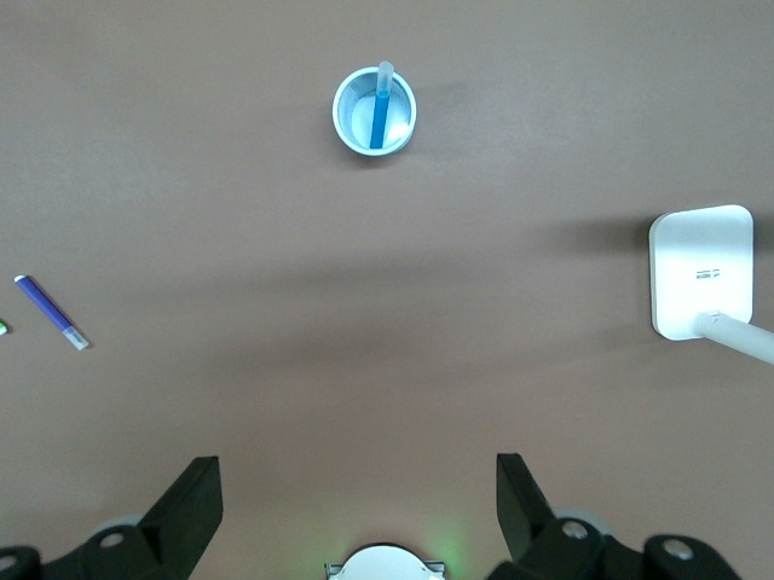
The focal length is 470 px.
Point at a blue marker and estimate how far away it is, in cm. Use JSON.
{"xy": [26, 283], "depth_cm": 65.6}
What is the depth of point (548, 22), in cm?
55.6
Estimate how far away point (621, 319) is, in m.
0.628
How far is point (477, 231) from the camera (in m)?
0.615
